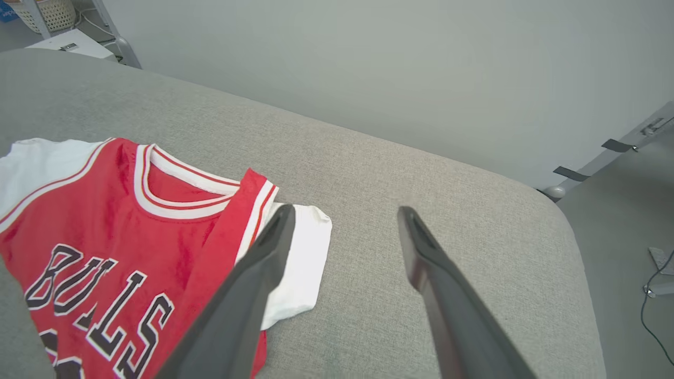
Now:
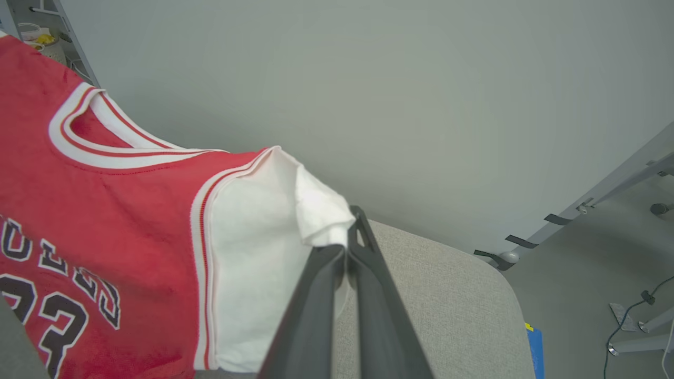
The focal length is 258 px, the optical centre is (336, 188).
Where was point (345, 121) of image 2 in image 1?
[381, 40]
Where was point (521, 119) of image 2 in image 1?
[591, 22]
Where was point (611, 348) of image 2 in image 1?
[648, 290]
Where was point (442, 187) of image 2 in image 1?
[488, 114]
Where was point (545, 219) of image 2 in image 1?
[603, 146]
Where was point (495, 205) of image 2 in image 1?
[548, 131]
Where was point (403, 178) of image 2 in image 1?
[444, 107]
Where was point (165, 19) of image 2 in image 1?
out of view
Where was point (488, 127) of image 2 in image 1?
[550, 34]
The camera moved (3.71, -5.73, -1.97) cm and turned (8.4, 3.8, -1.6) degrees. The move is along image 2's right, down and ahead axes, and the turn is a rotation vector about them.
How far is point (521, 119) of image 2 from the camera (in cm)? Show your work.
In image 1: (591, 22)
Lens distortion: too large to triangulate
Depth by eye ≈ 40.6 cm
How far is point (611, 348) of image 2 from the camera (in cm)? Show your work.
In image 1: (648, 290)
Lens distortion: too large to triangulate
Depth by eye ≈ 80.4 cm
